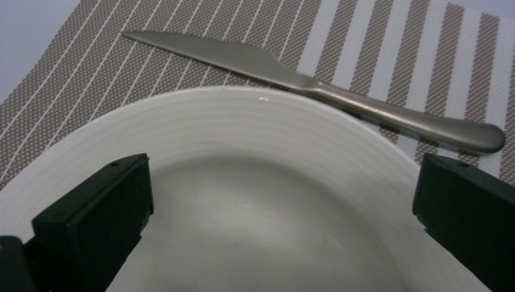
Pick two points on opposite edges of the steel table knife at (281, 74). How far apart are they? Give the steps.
Actual size ~ 21.9 cm
Endpoints: (146, 30), (502, 147)
Apparent size = sqrt((502 - 146)**2 + (147 - 30)**2) = 375 px
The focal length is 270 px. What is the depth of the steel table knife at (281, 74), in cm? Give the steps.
Distance from the camera = focal length * actual size / apparent size = 270 * 21.9 / 375 = 15.8 cm
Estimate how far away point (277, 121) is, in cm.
11.7
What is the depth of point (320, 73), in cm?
15.9
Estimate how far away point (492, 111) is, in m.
0.154
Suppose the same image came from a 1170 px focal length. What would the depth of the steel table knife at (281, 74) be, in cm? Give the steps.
Distance from the camera = focal length * actual size / apparent size = 1170 * 21.9 / 375 = 68.3 cm
